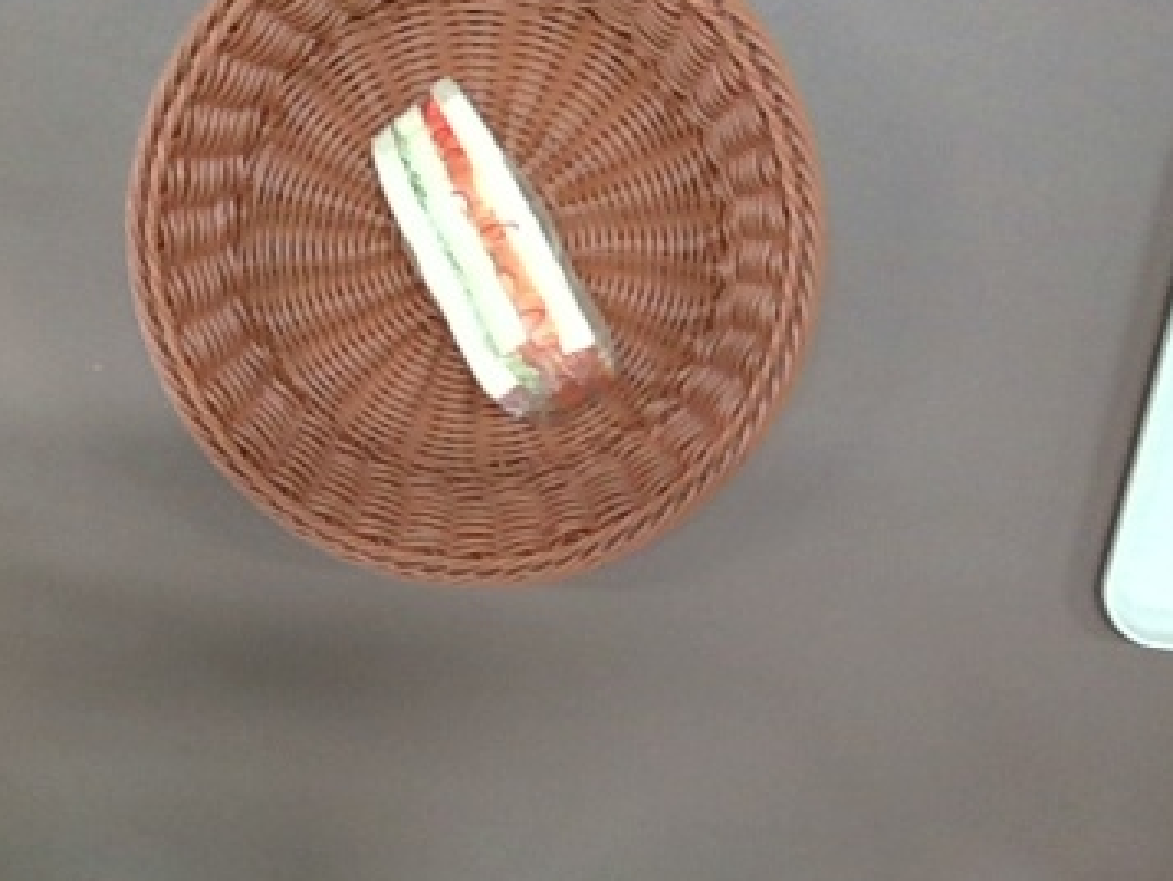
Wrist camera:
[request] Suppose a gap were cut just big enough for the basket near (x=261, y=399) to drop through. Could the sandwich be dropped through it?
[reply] yes
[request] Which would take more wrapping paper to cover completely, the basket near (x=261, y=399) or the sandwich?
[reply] the basket
